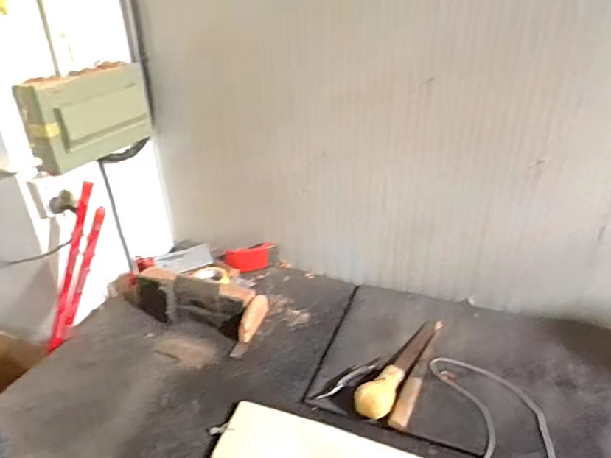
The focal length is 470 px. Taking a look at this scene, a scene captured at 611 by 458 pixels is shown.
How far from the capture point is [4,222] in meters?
1.07

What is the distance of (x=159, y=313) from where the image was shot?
1140mm

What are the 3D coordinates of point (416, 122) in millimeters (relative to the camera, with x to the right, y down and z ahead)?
(249, -239, 1054)

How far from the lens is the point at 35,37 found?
0.97 metres

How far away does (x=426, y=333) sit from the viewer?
1088mm

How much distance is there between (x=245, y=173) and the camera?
130.9cm

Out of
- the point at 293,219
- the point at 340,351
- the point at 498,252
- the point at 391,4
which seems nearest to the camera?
the point at 391,4

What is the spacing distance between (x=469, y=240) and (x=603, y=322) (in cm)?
41.5

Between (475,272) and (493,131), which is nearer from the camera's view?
(493,131)

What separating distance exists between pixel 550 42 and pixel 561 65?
53 millimetres

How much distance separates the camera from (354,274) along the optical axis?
1.34 meters

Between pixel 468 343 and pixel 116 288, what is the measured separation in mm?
916

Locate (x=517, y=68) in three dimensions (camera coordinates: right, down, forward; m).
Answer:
(0.407, -0.309, 0.900)

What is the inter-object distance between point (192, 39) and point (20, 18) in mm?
372

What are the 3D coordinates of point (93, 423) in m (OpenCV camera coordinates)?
(-0.397, 0.366, 0.878)

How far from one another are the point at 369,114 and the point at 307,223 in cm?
35.7

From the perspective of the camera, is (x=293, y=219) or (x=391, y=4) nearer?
(x=391, y=4)

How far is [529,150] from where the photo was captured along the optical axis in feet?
3.17

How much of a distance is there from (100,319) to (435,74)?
94.9 cm

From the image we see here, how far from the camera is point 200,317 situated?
3.763 ft

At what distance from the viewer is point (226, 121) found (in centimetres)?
125.7

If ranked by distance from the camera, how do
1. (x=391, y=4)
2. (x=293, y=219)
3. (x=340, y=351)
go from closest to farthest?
(x=391, y=4) < (x=340, y=351) < (x=293, y=219)

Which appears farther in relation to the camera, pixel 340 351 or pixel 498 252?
pixel 498 252
